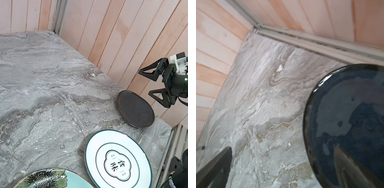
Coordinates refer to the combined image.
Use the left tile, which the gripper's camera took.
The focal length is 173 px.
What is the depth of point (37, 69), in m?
0.58
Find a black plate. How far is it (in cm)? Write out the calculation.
Position in the image: (135, 113)
Opposite edges: (118, 93), (150, 125)
Span in pixels = √((150 − 118)² + (125 − 93)²) = 45 px
Physical span ≈ 17.1 cm
Distance from the camera = focal length × physical span / span in pixels = 173 × 17.1 / 45 = 65.7 cm
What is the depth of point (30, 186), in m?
0.33
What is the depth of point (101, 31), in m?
0.77
